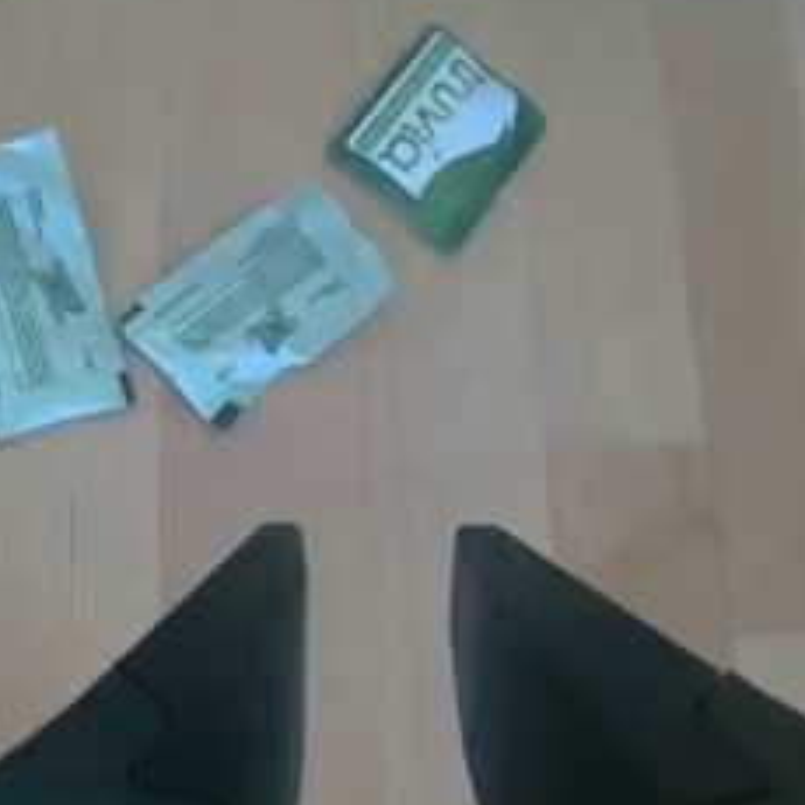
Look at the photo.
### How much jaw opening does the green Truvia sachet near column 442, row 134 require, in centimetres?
3.8 cm.

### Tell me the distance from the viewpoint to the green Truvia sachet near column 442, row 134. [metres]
0.280 m.

